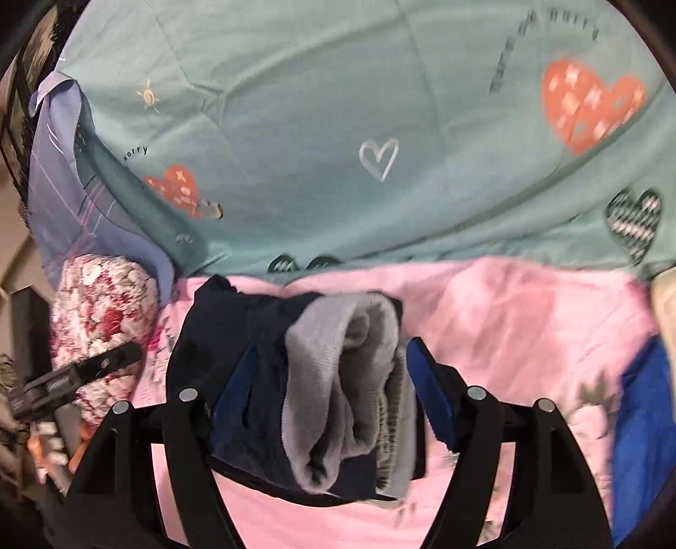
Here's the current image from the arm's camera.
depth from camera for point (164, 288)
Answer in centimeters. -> 50.2
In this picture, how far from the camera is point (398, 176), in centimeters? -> 27.2
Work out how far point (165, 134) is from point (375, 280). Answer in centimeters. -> 37.2
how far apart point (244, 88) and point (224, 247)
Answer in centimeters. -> 36.2
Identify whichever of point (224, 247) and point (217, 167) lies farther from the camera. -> point (224, 247)
